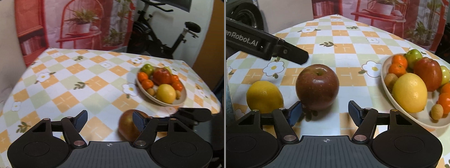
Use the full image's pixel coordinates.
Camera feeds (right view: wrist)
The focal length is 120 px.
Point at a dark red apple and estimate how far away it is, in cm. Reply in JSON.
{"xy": [317, 87], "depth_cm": 14.5}
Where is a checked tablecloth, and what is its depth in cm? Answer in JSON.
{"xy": [347, 46], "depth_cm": 32.1}
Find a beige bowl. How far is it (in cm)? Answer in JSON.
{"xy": [384, 65], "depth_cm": 21.7}
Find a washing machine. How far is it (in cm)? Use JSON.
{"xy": [246, 11], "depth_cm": 79.5}
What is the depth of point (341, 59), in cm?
27.7
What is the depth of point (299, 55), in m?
0.138
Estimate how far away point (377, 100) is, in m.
0.184
